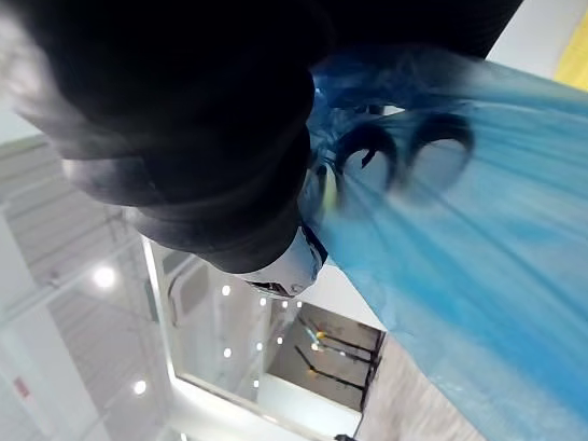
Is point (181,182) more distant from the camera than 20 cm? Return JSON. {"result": false}
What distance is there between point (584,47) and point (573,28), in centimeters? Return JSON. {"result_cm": 12.3}
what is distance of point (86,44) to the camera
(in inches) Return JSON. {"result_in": 3.6}
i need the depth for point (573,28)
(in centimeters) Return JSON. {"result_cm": 108.0}
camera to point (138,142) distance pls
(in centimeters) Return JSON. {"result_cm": 11.0}
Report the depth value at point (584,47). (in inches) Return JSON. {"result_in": 39.8}
